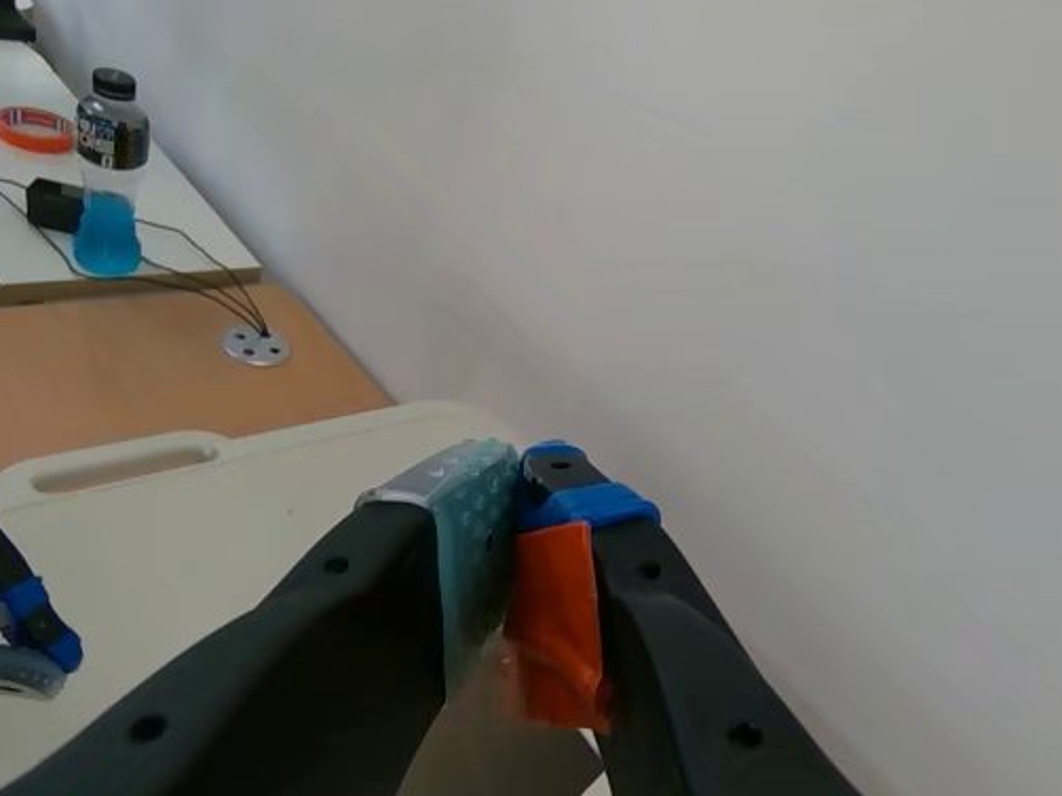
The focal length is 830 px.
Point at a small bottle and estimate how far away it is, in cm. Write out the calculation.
Location: (112, 125)
Edges: (110, 275), (113, 70)
Span in pixels = √((113 − 110)² + (275 − 70)²) = 205 px
True span ≈ 22.3 cm
Distance from the camera = focal length × true span ÷ span in pixels = 830 × 22.3 ÷ 205 = 90.3 cm
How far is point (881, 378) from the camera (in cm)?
58.5
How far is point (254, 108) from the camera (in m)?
1.023
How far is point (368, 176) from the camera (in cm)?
90.9
